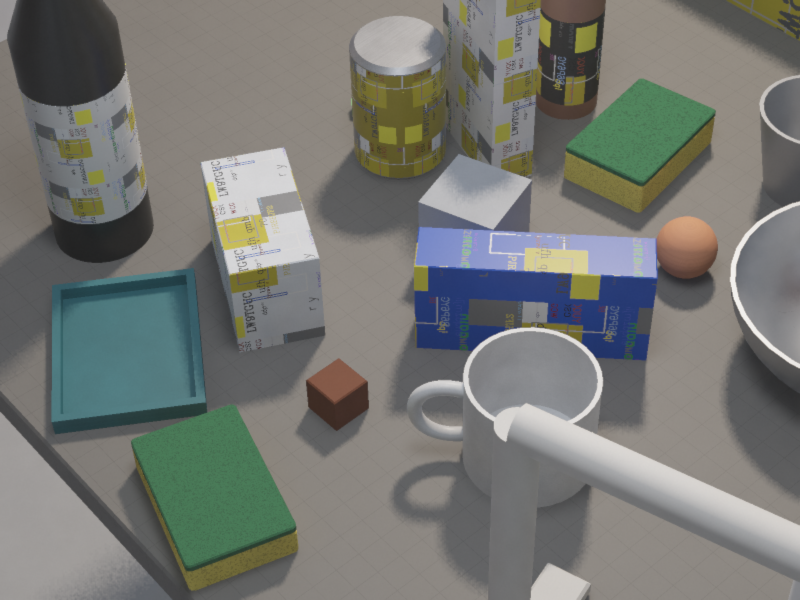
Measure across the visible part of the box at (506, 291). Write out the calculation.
Real size ≈ 16.3 cm
Edge pixels: (414, 287), (654, 299)
Apparent size = √((654 − 414)² + (299 − 287)²) = 240 px
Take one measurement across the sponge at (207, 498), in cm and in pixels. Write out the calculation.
Real size ≈ 7.5 cm
Edge pixels: (159, 519), (268, 472)
Apparent size = √((268 − 159)² + (519 − 472)²) = 119 px
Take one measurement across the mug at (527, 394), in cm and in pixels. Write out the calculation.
Real size ≈ 11.0 cm
Edge pixels: (449, 440), (593, 356)
Apparent size = √((593 − 449)² + (440 − 356)²) = 167 px
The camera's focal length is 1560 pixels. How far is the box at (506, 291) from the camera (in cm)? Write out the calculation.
Distance = focal length × real size ÷ apparent size = 1560 × 16.3 ÷ 240 = 106.0 cm
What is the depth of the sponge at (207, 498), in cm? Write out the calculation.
Distance = focal length × real size ÷ apparent size = 1560 × 7.5 ÷ 119 = 98.3 cm
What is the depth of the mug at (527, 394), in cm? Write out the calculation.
Distance = focal length × real size ÷ apparent size = 1560 × 11.0 ÷ 167 = 102.8 cm
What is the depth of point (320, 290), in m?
1.088
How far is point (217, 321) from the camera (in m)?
1.135
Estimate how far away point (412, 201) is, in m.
1.222
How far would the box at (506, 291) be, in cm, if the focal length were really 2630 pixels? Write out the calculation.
Distance = focal length × real size ÷ apparent size = 2630 × 16.3 ÷ 240 = 178.6 cm
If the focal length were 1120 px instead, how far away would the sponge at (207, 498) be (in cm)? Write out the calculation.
Distance = focal length × real size ÷ apparent size = 1120 × 7.5 ÷ 119 = 70.6 cm
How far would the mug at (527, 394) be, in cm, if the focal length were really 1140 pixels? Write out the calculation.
Distance = focal length × real size ÷ apparent size = 1140 × 11.0 ÷ 167 = 75.1 cm
